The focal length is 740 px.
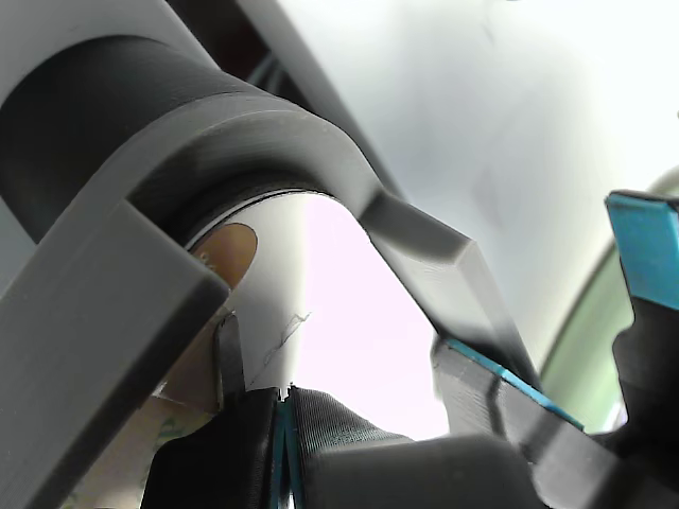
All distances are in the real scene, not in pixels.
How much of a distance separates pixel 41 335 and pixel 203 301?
26 millimetres

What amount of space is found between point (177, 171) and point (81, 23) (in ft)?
0.194

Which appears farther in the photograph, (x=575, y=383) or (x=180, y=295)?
(x=575, y=383)

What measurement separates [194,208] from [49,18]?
0.204 ft

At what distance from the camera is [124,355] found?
84 mm

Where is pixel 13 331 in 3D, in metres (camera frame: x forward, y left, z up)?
(0.094, 0.049, -0.009)

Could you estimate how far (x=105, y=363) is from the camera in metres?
0.085

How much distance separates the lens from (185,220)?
0.342 feet

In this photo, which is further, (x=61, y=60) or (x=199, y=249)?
(x=61, y=60)

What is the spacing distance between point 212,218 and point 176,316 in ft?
0.077

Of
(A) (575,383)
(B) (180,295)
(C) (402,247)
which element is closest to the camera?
(B) (180,295)

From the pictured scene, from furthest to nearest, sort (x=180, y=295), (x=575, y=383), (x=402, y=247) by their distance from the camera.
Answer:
(x=575, y=383) → (x=402, y=247) → (x=180, y=295)

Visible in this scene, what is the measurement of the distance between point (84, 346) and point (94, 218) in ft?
0.065

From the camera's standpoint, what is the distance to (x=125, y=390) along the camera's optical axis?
83mm

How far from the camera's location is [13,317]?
9.5 centimetres

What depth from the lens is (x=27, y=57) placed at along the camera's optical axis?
0.424 ft

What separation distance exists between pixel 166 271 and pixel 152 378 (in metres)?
0.013

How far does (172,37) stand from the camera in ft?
0.511

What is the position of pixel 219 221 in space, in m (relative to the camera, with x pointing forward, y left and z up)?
(0.104, 0.019, 0.007)

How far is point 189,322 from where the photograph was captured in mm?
86

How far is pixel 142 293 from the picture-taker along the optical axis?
0.087 m

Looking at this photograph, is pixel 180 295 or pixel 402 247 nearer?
pixel 180 295

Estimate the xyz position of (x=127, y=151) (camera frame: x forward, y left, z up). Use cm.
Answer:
(10.3, 3.3, 1.8)
